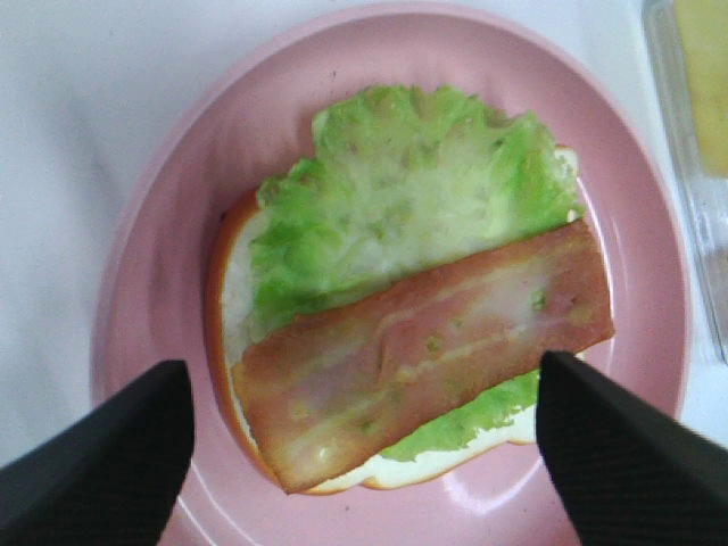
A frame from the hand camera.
> Where the bacon strip at (x=342, y=381) currently is, that's where the plate at (x=246, y=131) should go; what's the move in the camera's left/right, up/down and forward/back directions?
right: 2.8 cm, down: 7.1 cm and back: 0.6 cm
> is the bacon strip more than 7 cm across
nope
